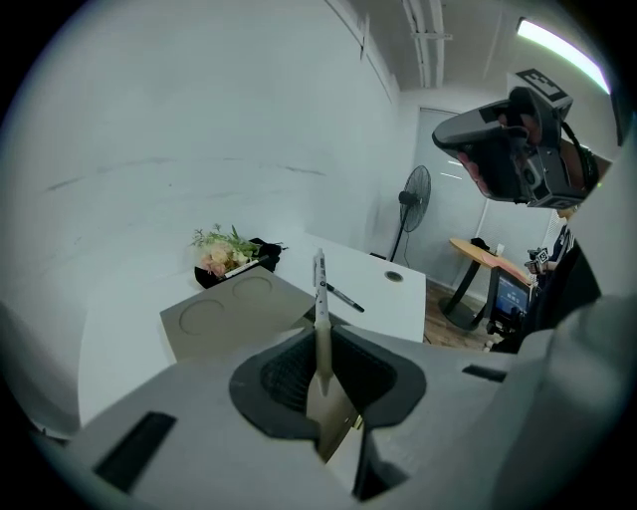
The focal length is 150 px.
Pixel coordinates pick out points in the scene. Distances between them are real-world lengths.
Now find how far the point at (383, 235) is from the point at (381, 129). Use a full sentence. Answer: distance from the point at (381, 129) to the point at (383, 235) is roughly 1.4 m
Now find how far the point at (294, 276) is from the point at (438, 228). Use a full sentence. Answer: distance from the point at (438, 228) to the point at (294, 276) is roughly 2.2 m
Now find how far the point at (421, 199) is from the point at (182, 283). Use a full sentence. Answer: distance from the point at (182, 283) to the point at (421, 199) is roughly 2.2 m
Tell me: the point at (294, 276) or the point at (421, 199), which is nearer the camera? Use a full sentence. Answer: Between the point at (421, 199) and the point at (294, 276), the nearer to the camera turns out to be the point at (294, 276).
